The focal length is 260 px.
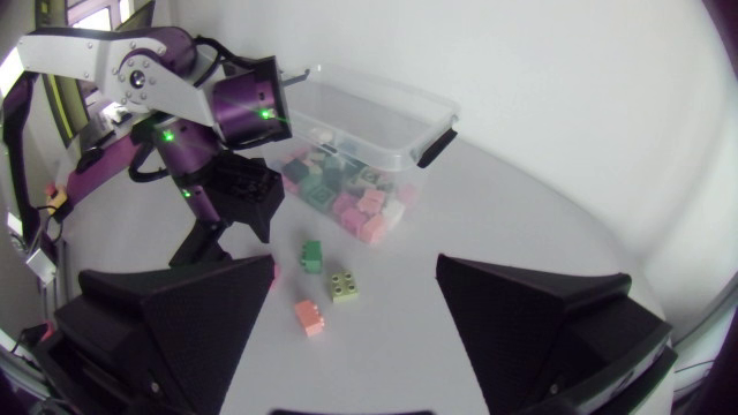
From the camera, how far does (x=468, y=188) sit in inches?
18.71

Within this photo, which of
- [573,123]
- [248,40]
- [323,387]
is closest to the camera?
[323,387]

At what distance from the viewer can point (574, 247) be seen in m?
0.370

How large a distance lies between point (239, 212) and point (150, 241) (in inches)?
11.56

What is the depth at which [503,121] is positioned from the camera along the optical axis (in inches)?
20.61

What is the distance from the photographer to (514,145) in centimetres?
53.2

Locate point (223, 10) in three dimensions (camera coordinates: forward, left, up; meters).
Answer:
(1.007, 0.722, 0.979)

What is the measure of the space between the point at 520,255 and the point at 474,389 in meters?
0.230

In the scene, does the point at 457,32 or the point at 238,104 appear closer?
the point at 238,104

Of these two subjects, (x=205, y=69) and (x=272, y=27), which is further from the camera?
(x=272, y=27)

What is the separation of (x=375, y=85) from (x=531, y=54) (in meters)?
0.347

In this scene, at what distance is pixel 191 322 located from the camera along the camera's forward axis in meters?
0.049

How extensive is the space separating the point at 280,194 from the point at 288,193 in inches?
8.72

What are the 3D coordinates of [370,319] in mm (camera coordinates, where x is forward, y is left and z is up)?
(287, -14, -150)

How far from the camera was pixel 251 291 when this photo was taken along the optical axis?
8.1 cm

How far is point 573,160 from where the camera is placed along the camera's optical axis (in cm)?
43.8

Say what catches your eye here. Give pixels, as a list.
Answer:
- clear container (381, 98)

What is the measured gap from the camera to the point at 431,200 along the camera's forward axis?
44.5 centimetres
